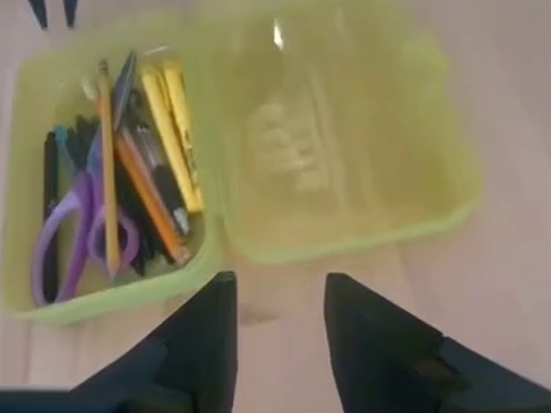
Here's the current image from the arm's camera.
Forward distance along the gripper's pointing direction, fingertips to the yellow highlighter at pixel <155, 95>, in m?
About 0.267 m
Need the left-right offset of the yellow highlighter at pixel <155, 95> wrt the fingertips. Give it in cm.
Left: 6.8 cm
